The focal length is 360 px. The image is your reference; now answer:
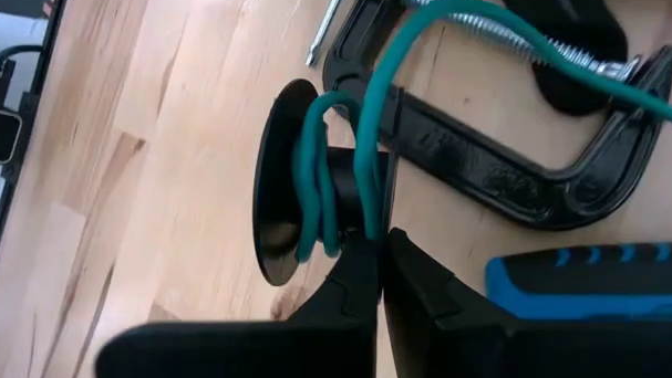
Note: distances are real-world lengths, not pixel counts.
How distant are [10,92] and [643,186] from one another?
43.3 centimetres

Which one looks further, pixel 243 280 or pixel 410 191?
pixel 243 280

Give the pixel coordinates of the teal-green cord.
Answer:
(366,158)

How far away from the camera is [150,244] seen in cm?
25.2

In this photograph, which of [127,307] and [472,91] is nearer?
[472,91]

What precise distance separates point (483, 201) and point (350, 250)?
0.317 ft

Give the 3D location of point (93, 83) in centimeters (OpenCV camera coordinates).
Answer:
(-19.3, -8.4, 28.5)

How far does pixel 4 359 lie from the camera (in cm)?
30.6

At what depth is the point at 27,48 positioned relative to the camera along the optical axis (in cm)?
30.5

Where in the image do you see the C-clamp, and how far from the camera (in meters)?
[486, 181], 0.160 meters

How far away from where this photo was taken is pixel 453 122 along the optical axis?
0.17m

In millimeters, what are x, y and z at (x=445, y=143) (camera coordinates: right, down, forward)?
(52, -22, 168)

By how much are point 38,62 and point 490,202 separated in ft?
1.25

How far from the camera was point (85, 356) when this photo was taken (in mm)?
270

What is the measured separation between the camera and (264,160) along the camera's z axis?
98 mm

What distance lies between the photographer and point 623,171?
13.8 centimetres

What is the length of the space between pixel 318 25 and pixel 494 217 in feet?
0.48

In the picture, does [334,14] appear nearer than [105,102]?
Yes

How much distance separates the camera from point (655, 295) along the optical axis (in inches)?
4.69

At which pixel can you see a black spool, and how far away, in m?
(282, 186), 0.105 m
